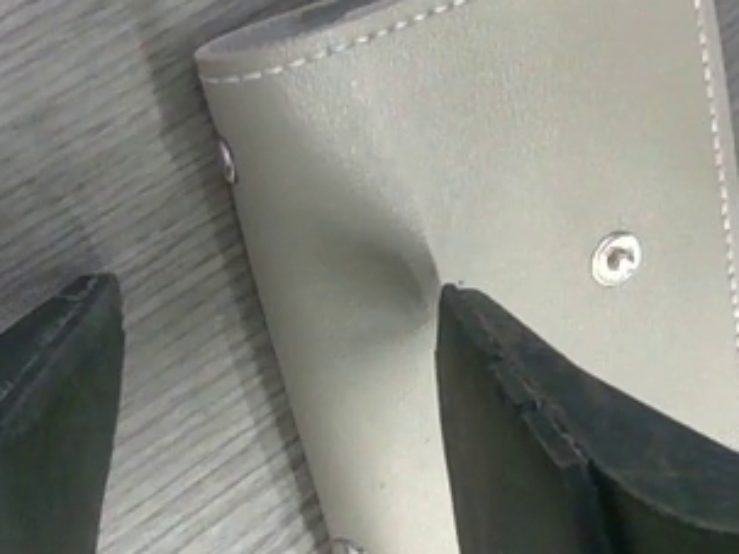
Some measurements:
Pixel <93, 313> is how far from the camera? about 13.0 cm
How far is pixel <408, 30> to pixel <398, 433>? about 6.3 cm
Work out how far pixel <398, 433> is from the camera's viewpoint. about 16.7 cm
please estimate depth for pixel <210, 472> about 17.2 cm
